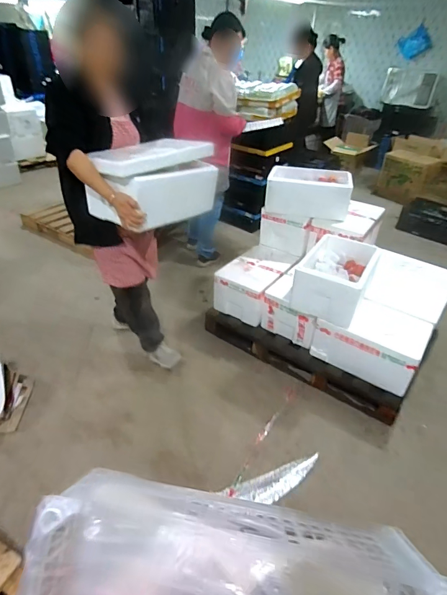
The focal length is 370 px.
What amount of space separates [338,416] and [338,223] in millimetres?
993

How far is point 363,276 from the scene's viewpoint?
1568 millimetres

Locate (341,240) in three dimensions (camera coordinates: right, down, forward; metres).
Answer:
(0.600, -0.289, 1.874)

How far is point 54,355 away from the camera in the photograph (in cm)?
201.1

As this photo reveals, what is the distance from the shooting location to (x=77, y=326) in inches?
86.49

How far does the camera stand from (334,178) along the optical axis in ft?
6.749

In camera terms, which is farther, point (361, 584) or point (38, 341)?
point (38, 341)

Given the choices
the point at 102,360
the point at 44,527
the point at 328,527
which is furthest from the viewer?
the point at 102,360

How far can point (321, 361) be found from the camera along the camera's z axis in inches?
71.38

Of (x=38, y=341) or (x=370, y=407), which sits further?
(x=38, y=341)

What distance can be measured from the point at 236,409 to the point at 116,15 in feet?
7.952

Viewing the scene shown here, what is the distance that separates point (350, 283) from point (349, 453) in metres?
0.768

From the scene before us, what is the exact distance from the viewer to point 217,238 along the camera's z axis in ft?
8.508

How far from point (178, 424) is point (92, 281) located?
4.200 ft

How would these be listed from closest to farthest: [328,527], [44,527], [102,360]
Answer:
[44,527]
[328,527]
[102,360]

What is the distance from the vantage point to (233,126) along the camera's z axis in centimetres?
219.8

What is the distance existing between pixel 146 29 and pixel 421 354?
241.7 centimetres

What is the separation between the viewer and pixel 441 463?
1522 millimetres

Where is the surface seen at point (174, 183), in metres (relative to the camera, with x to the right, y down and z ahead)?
(-0.186, -0.438, 1.406)

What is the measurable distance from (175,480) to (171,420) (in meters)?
0.358

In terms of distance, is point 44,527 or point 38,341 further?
point 38,341

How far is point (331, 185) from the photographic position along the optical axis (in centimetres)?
190.4

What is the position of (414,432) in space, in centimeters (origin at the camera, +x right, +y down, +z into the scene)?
(85.6, 60.6, 165.0)
